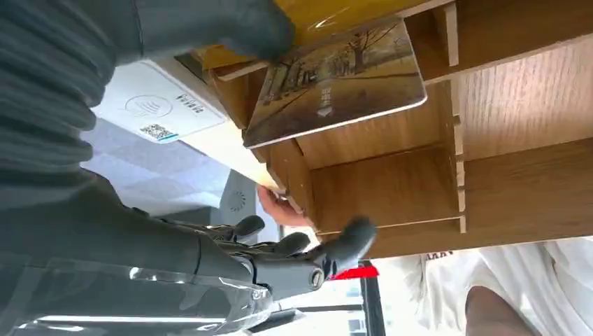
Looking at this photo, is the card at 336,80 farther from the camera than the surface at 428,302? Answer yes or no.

No

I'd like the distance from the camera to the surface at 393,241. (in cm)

22.6 cm

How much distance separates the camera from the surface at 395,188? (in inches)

8.4 in

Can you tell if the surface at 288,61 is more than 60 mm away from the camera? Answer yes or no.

Yes

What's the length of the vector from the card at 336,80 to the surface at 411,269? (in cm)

82.3 cm

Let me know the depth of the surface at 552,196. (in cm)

19.7 cm

